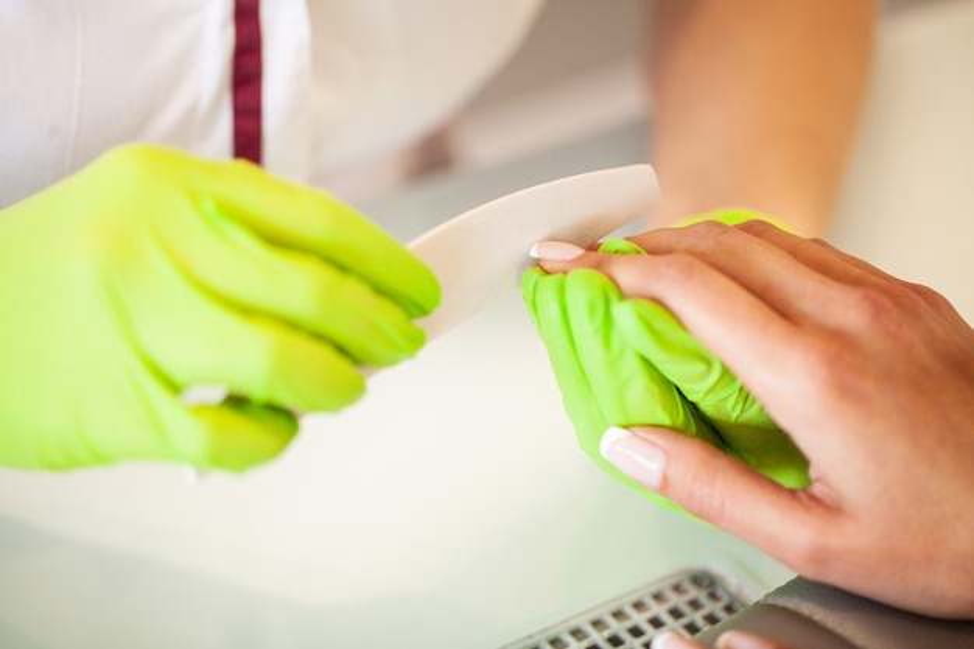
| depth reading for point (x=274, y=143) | 18.7 inches. |
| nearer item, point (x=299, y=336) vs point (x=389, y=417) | Point (x=299, y=336). |
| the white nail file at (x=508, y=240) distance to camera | 15.1 inches. |
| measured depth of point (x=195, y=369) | 13.2 inches. |
